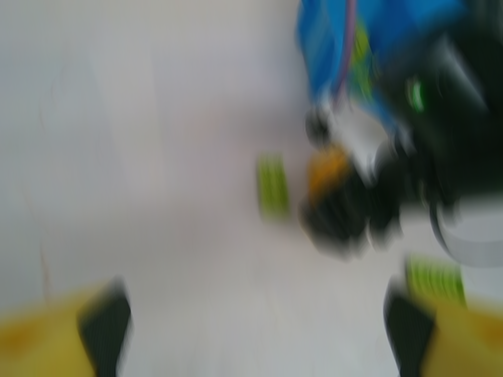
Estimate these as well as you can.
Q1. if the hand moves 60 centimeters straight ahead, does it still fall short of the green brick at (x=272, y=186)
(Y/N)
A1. N

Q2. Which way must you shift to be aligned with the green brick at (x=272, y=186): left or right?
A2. right

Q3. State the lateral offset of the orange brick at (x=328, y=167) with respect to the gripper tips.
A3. 9.2 centimeters right

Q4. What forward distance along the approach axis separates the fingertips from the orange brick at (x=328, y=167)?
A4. approx. 28.8 centimeters

